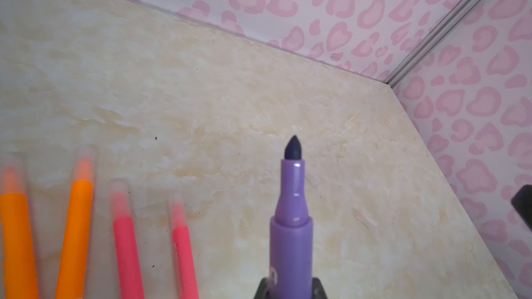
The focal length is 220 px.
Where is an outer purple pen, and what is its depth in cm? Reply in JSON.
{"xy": [291, 221], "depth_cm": 6.9}
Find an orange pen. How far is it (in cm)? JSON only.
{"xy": [71, 278], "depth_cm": 17.0}
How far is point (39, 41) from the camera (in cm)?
25.8
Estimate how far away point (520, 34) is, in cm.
52.5
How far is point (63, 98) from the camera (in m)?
0.241
